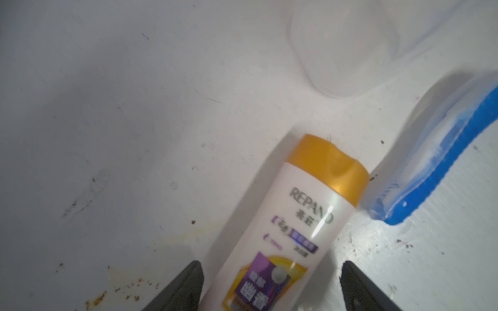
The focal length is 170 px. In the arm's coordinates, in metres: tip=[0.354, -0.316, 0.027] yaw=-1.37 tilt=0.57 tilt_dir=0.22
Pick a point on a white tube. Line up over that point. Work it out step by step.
White tube: at (296, 221)
Going straight down, the gripper lands at: (264, 265)
Gap right in the picture ≈ 0.015 m
Gap up in the picture ≈ 0.025 m
Picture right, in the arm's axes = (cos(yaw), sin(yaw)) = (cos(-1.37), sin(-1.37)) = (0.199, -0.980)
Picture up, in the arm's axes = (-sin(yaw), cos(yaw)) = (0.980, 0.199)
Move = gap right · picture right + gap up · picture up = 0.015 · (0.199, -0.980) + 0.025 · (0.980, 0.199) = (0.027, -0.010) m
Goal = tip + move = (0.354, -0.316) + (0.027, -0.010) = (0.381, -0.326) m
Distance to move = √(0.027² + (-0.010)²) = 0.029 m
Lined up already (within 0.02 m)? 0.029 ≥ 0.02, so no
